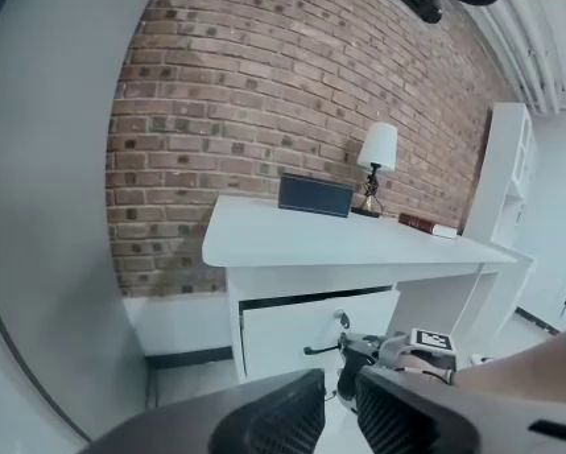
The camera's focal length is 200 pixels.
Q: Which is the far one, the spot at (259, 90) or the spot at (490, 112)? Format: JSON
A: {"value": "spot at (490, 112)"}
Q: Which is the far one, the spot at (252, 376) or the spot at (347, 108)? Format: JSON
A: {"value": "spot at (347, 108)"}
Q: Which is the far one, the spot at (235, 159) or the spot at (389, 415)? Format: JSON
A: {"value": "spot at (235, 159)"}
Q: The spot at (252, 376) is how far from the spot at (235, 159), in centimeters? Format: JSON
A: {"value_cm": 67.5}
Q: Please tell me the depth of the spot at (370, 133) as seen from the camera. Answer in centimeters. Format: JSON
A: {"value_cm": 74.0}
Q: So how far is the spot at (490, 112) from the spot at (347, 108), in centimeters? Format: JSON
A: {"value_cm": 151.2}
